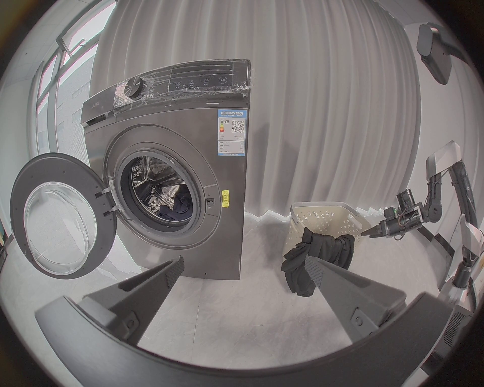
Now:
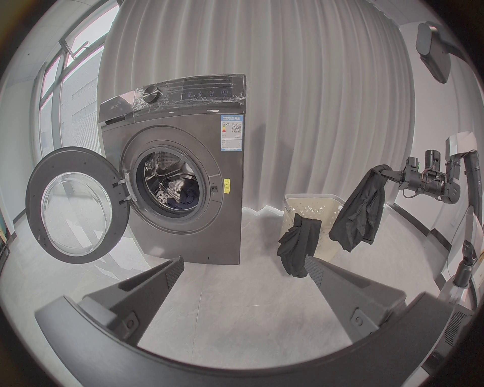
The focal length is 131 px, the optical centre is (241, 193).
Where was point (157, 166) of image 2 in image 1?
[149, 170]
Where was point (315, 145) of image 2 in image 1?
[322, 147]
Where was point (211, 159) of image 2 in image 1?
[206, 166]
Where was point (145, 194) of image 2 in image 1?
[133, 204]
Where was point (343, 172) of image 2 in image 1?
[350, 176]
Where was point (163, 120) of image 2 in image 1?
[148, 118]
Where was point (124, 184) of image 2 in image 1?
[109, 193]
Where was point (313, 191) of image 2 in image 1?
[320, 197]
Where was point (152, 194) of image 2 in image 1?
[142, 203]
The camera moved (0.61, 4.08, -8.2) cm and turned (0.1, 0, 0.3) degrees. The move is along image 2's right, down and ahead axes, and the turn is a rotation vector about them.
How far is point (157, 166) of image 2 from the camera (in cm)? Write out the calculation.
In image 1: (149, 170)
Lens distortion: too large to triangulate
Estimated depth ≈ 72.5 cm
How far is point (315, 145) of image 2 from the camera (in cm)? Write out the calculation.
In image 1: (322, 147)
Lens distortion: too large to triangulate
Estimated depth ≈ 89.6 cm
